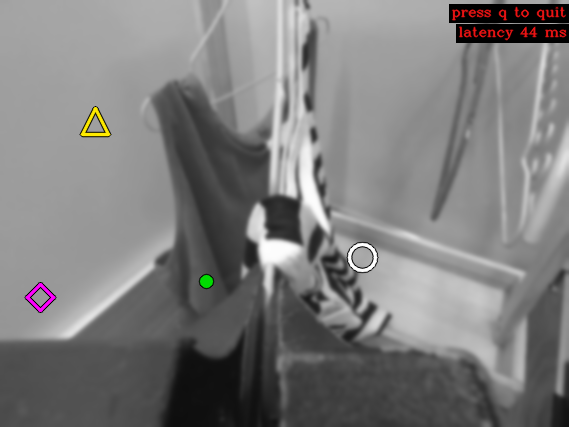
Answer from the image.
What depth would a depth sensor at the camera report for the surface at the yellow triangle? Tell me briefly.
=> Depth: 21.8 in.
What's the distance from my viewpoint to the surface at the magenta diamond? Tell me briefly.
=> Approximately 22.5 in.
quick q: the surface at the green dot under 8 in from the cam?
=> Nope
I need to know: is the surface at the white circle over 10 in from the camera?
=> Yep
